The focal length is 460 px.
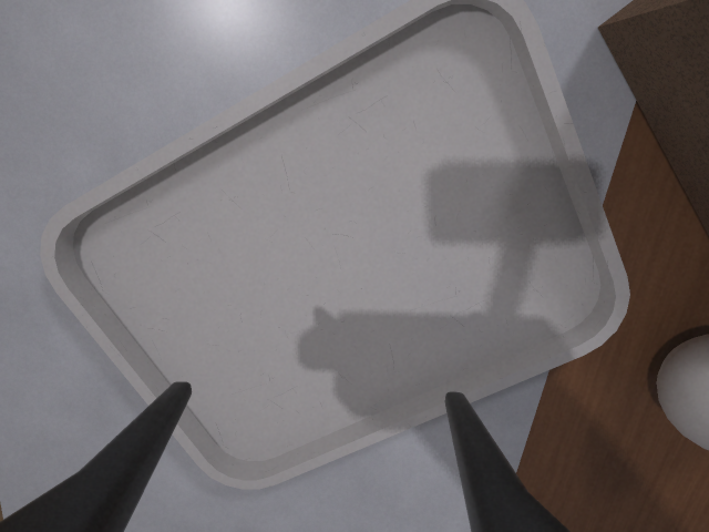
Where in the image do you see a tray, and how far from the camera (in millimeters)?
[351,245], 219 millimeters

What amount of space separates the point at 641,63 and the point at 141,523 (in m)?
0.359

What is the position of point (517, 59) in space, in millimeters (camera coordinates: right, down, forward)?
(68, -86, 190)

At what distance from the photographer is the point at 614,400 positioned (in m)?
0.253

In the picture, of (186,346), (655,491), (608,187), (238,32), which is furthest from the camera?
(655,491)

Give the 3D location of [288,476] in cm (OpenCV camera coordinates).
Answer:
(-3.6, 11.4, 25.0)

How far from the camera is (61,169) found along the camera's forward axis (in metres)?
0.211

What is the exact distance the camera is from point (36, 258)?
22.6 centimetres

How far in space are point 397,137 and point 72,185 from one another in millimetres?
152

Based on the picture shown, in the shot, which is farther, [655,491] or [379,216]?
[655,491]

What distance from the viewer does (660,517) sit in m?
0.282

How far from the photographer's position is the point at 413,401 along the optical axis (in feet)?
0.804

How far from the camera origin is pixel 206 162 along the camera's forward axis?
0.676 ft

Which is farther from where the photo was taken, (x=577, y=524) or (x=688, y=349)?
(x=577, y=524)

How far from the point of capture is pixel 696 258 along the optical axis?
225mm

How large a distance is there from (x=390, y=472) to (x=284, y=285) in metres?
0.133

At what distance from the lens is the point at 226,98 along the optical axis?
0.199m

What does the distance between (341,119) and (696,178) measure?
15.4 centimetres
